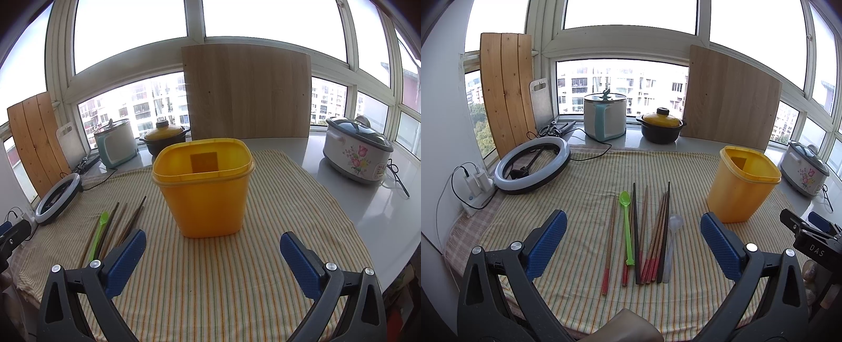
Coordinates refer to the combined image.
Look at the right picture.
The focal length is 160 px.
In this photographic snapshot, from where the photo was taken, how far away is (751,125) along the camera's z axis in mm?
633

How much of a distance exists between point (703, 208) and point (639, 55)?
616 mm

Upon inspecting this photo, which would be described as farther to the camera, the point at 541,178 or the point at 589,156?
the point at 589,156

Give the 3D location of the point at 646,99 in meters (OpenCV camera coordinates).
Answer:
(0.068, -0.318, 0.717)

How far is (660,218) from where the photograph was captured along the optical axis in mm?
315

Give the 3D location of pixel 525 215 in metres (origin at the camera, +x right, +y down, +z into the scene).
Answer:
(-0.228, 0.103, 0.284)

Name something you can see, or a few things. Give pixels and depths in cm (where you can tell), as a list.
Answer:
- kettle-like pot (605, 118): 53.1 cm
- clear spoon (672, 238)
- black casserole (662, 126): 55.6 cm
- green spoon (626, 224): 29.4 cm
- power strip (475, 201)
- yellow tub (742, 184): 23.6 cm

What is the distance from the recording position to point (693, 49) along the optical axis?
19.31 inches

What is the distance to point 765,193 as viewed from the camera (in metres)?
0.240

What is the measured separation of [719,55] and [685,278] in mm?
758

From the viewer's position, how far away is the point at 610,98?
0.564m

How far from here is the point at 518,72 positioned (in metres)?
0.399

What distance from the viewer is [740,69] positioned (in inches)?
19.79

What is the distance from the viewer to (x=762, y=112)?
1.931ft

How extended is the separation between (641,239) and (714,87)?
0.644 metres

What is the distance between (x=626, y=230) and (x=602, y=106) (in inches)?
15.25

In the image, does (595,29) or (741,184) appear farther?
(595,29)

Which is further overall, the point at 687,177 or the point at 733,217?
the point at 687,177
